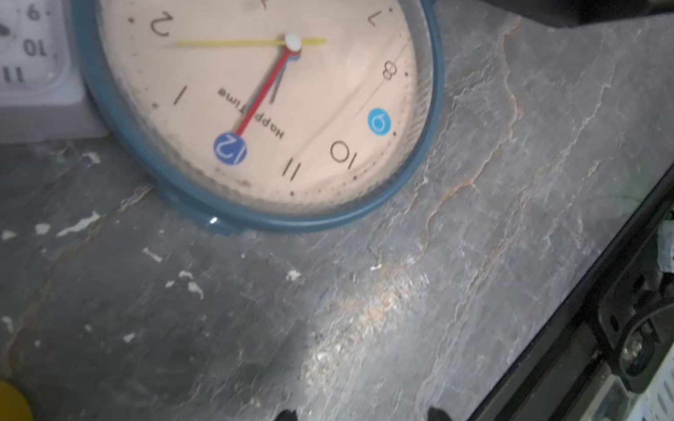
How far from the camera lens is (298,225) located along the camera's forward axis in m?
0.116

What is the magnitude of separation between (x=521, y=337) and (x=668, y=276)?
12.6cm

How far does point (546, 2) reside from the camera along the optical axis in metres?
0.146

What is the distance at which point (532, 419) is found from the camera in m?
0.183

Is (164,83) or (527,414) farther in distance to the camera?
(527,414)

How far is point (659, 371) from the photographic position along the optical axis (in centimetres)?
21.7

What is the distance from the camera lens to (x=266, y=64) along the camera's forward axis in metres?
0.126

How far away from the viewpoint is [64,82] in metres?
0.108

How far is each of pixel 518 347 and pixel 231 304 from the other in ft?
0.521

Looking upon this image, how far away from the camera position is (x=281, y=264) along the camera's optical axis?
148mm

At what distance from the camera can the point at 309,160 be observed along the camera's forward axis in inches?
4.99

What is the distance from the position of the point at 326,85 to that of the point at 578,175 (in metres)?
0.184

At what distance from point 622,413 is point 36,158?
1.085 feet

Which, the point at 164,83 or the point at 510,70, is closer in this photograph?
the point at 164,83

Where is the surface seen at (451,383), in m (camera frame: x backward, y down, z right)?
(-0.169, 0.085, 0.060)

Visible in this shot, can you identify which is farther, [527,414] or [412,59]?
[527,414]

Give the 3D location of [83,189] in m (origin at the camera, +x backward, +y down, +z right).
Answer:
(-0.130, -0.007, -0.090)
